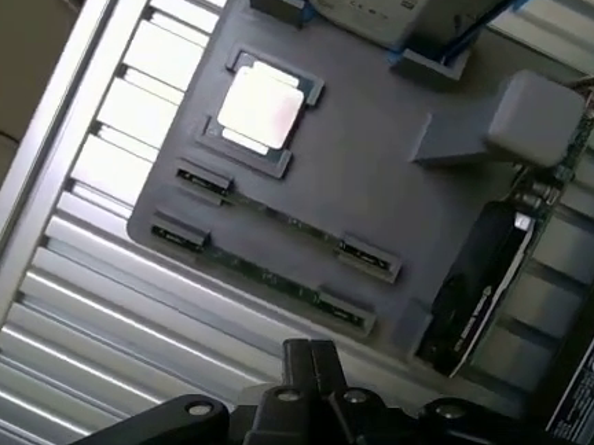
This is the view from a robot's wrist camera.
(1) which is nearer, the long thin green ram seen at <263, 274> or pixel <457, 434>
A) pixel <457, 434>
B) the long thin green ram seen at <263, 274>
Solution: A
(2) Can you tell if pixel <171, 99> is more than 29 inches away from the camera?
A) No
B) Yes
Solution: A
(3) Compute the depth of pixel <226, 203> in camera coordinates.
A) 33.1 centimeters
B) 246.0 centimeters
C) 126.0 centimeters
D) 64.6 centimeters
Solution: A
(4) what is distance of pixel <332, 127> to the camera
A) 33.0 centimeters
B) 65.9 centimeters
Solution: A
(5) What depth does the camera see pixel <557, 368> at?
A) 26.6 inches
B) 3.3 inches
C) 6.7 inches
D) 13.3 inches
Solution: D
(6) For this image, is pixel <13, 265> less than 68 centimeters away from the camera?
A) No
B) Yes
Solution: B
